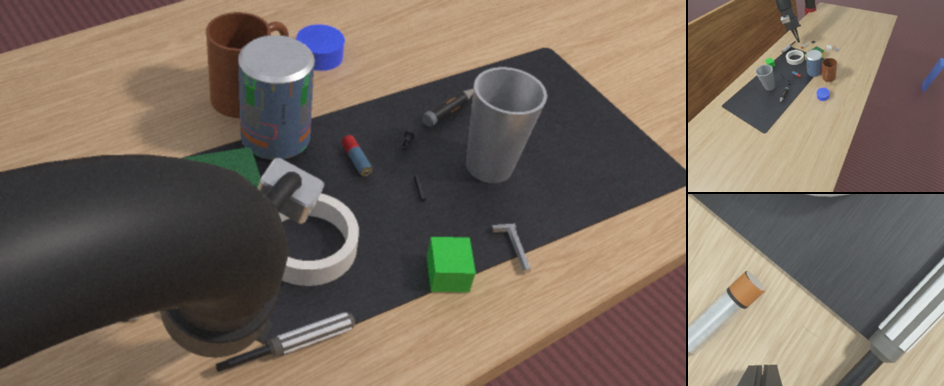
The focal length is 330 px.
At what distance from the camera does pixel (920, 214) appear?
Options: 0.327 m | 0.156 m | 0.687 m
0.156 m

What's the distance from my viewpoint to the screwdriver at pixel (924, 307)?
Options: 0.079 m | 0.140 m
0.140 m

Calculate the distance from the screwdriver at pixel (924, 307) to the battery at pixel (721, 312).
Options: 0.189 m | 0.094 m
0.094 m

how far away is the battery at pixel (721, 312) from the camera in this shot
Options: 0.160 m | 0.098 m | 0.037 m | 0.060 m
0.160 m

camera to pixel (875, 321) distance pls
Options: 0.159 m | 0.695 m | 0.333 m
0.159 m

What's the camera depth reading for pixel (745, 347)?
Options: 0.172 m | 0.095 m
0.172 m

